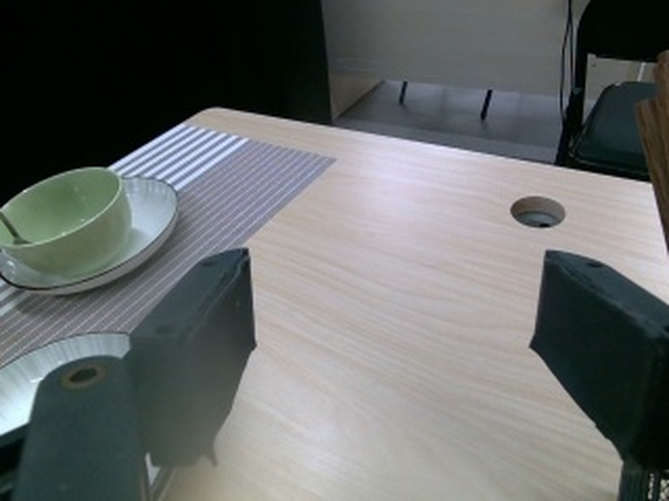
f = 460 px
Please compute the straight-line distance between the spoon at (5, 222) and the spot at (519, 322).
18.3 inches
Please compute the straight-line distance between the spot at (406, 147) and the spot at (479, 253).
8.2 inches
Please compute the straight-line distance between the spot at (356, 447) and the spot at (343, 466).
0.5 inches
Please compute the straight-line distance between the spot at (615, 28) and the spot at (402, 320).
27.4 inches
